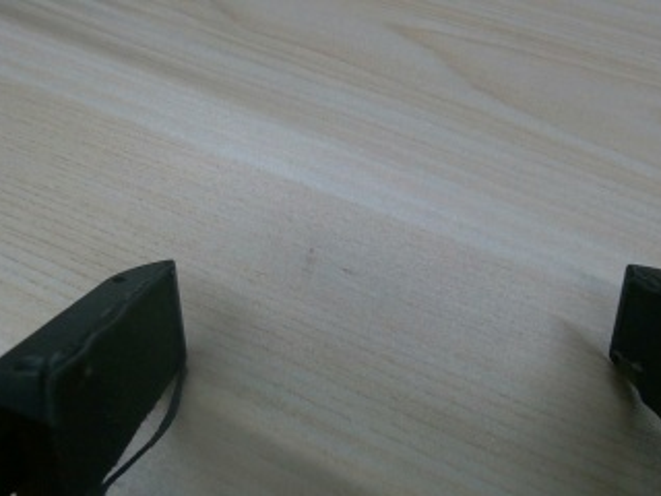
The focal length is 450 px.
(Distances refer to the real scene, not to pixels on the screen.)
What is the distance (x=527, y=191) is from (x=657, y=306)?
5.4 cm

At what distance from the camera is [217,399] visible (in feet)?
0.314

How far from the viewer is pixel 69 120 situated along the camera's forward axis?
13.3cm

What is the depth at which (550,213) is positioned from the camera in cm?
11.3

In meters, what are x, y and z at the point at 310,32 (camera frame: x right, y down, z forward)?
(-0.006, -0.071, 0.148)

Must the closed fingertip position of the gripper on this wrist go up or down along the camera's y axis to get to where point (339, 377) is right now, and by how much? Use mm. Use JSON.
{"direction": "down", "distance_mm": 21}

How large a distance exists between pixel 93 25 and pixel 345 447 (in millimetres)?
153

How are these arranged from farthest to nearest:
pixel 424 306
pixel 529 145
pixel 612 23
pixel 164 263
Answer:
pixel 612 23 > pixel 529 145 > pixel 424 306 > pixel 164 263

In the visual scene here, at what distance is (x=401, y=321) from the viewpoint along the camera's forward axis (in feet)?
0.334

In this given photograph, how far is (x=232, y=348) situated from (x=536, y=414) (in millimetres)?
66

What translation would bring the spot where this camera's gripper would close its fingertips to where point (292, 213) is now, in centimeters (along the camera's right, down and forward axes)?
(-2.5, -1.5, 0.4)

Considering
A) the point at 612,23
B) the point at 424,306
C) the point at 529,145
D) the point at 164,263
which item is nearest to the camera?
the point at 164,263

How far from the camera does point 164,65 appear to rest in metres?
0.142

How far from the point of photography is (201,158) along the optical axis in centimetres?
12.5

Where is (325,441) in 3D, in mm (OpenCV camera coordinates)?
(-1, 39, 91)

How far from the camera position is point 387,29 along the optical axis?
147 millimetres

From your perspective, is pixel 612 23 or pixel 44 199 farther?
pixel 612 23

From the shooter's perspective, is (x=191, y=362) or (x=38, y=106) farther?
(x=38, y=106)

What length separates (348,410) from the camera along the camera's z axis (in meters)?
0.093

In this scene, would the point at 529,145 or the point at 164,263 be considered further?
the point at 529,145

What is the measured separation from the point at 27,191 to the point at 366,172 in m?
0.089

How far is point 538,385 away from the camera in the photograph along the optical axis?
0.308 ft

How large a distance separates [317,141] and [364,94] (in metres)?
0.023

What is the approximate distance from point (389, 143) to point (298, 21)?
5.9 centimetres

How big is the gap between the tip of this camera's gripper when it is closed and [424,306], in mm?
13

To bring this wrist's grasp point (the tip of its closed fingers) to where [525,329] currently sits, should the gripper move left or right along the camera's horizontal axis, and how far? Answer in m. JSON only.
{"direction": "right", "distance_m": 0.029}

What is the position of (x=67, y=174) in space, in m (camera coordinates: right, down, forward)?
(-0.070, -0.020, 0.124)
